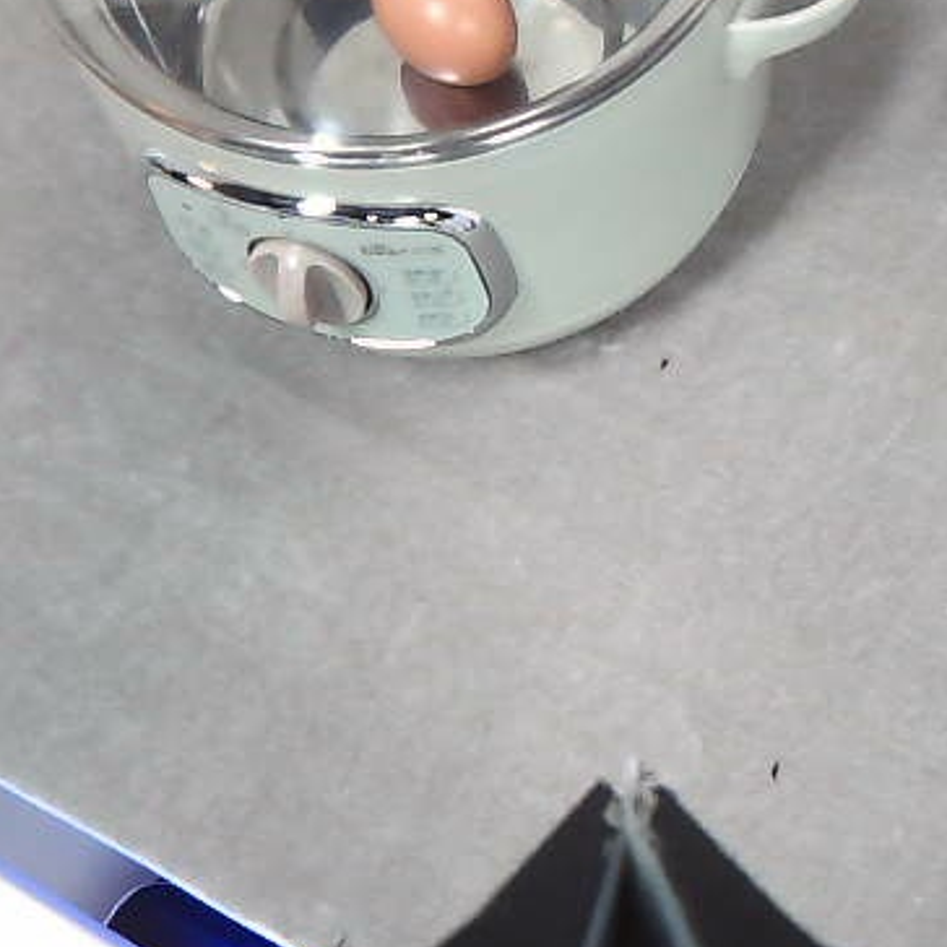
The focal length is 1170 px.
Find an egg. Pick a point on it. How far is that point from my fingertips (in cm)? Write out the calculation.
Where the fingertips would meet: at (638, 808), depth ≈ 13.4 cm
Egg: at (443, 11), depth ≈ 40.6 cm
Ahead = object depth - fingertip depth = 40.6 - 13.4 = 27.2 cm
Right of the fingertips ≈ -6.8 cm
Down from the fingertips ≈ -22.3 cm
Straight-line distance = √(ahead² + right² + down²) = √(27.2² + (-6.8)² + (-22.3)²) = 35.8 cm
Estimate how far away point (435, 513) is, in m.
0.446
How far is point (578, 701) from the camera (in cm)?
42.4
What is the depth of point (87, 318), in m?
0.475
